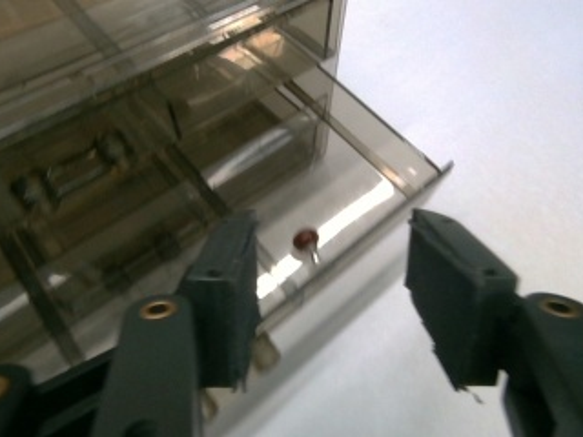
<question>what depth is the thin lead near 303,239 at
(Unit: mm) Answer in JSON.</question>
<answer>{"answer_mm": 158}</answer>
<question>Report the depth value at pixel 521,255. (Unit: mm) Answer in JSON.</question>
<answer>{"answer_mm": 206}</answer>
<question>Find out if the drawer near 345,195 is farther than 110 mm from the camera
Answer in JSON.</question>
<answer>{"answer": true}</answer>
